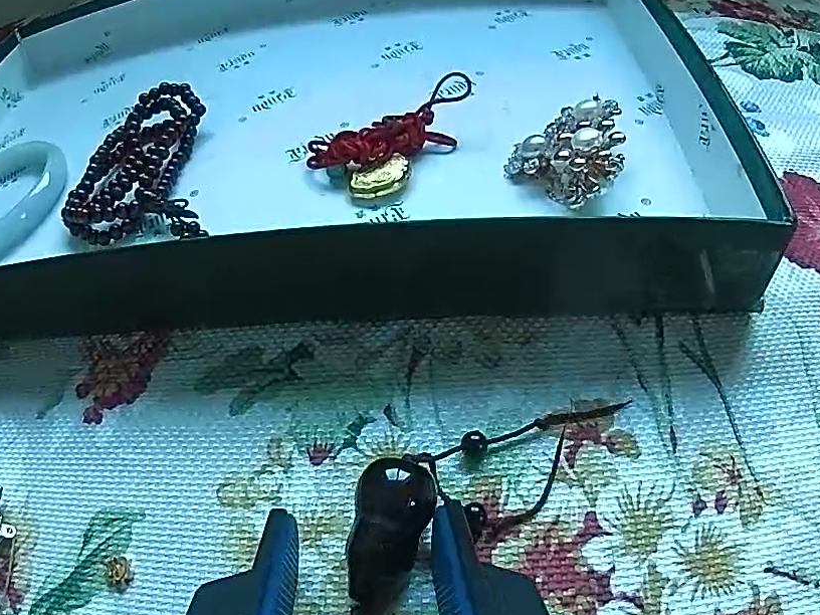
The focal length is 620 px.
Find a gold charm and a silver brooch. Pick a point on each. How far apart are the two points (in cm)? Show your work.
Gold charm: at (367, 184), depth ≈ 18.5 cm
Silver brooch: at (573, 157), depth ≈ 16.3 cm
Difference across the image ≈ 5.9 cm
Depth difference = 18.5 − 16.3 = 2.2 cm
Distance = √(difference across the image² + depth difference²) = √(5.9² + 2.2²) = 6.3 cm
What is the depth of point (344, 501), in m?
0.137
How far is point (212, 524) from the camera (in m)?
0.139
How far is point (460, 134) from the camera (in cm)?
19.9
